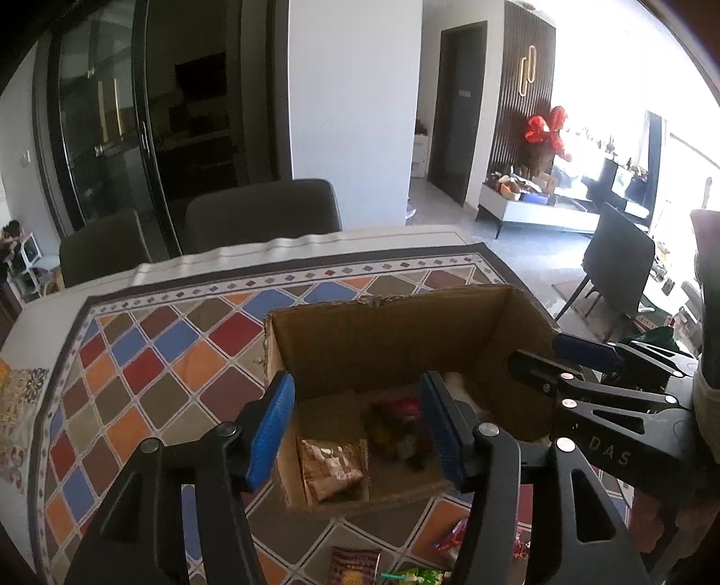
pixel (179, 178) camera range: 2.48 meters
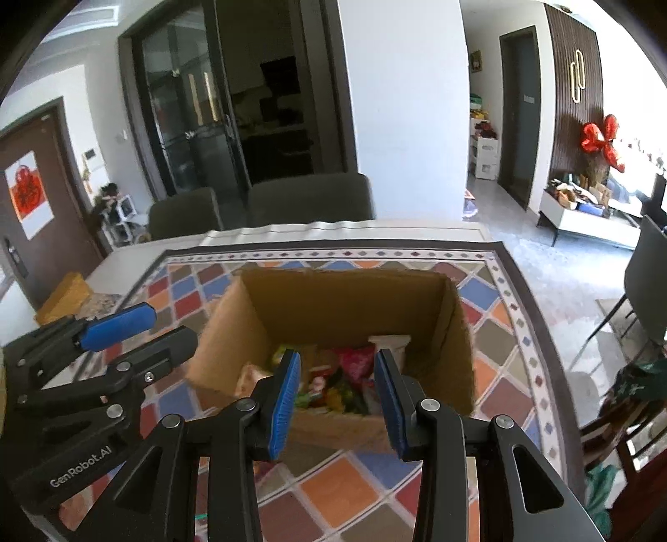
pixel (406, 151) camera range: 1.15 meters
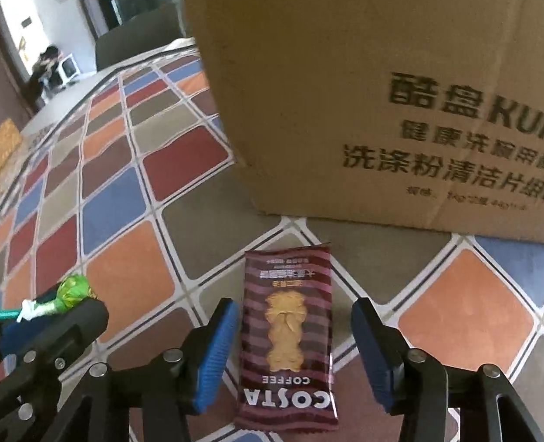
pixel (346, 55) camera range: 0.07 meters
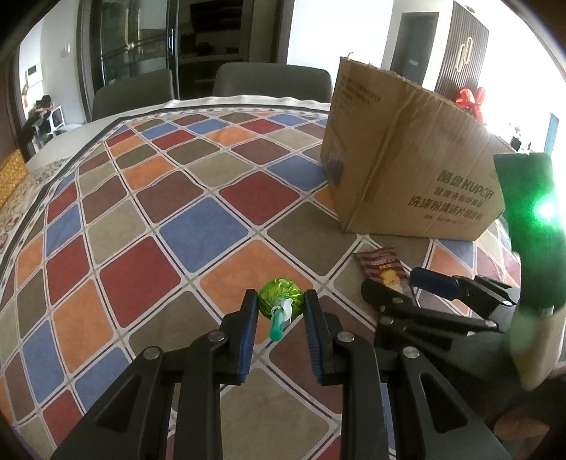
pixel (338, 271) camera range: 0.18 meters
